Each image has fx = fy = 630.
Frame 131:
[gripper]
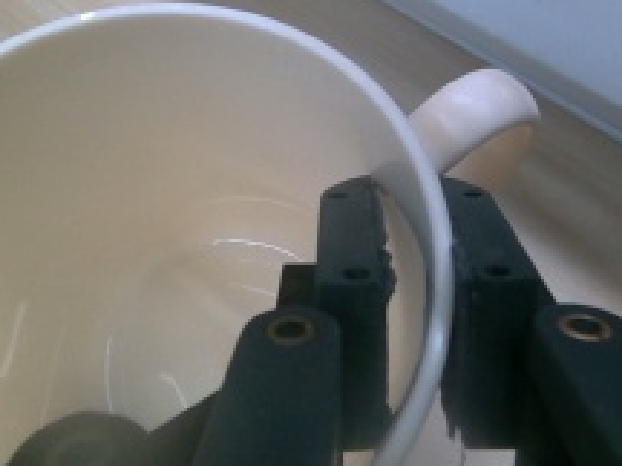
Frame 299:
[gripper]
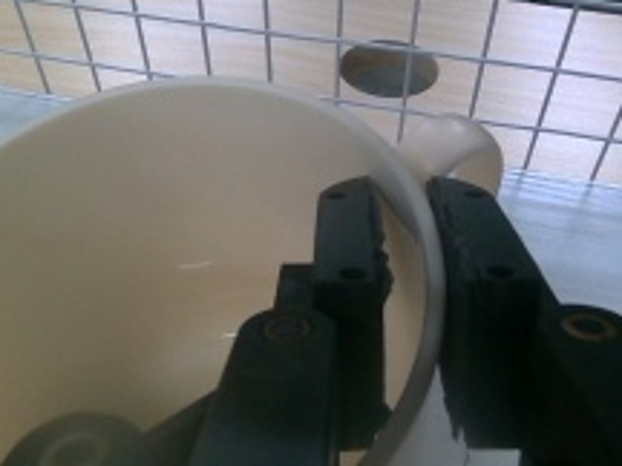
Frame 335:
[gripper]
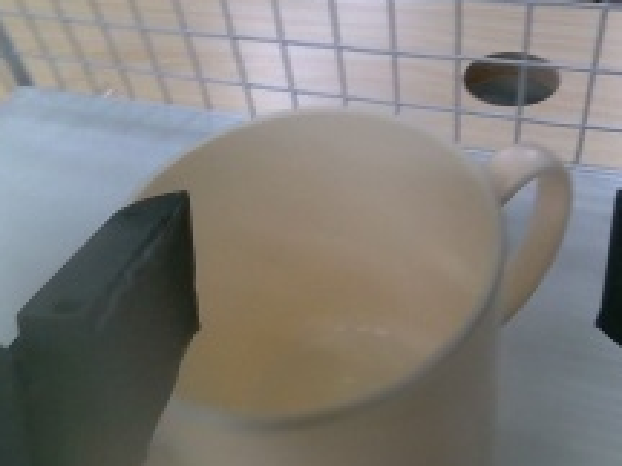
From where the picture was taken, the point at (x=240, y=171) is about 16.6cm away.
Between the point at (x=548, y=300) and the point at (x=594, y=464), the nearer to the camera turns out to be the point at (x=594, y=464).
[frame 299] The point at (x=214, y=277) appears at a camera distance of 18.4cm.
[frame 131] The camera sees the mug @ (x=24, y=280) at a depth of 15.1cm.
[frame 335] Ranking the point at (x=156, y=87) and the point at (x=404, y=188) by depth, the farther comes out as the point at (x=156, y=87).
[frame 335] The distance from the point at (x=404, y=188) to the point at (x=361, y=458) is 7.0cm.
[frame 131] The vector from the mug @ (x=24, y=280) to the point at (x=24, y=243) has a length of 1.0cm.
